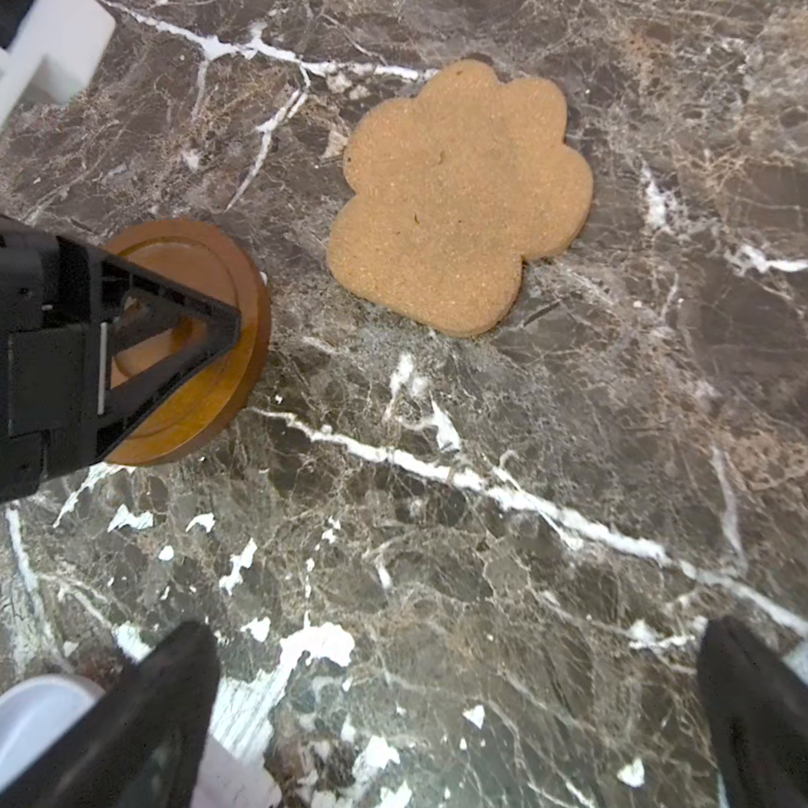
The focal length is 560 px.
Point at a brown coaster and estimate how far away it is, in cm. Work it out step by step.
Position in the image: (466, 177)
Edges: (407, 316), (509, 83)
Span in the image = sqrt((509 - 407)^2 + (316 - 83)^2) = 254 px
Actual span ≈ 11.3 cm
Distance from the camera = focal length * actual span / span in the image = 560 * 11.3 / 254 = 24.9 cm
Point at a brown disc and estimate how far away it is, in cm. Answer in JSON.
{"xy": [186, 249], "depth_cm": 26.1}
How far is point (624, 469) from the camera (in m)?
0.205
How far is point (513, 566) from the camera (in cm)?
20.3
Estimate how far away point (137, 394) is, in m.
0.193
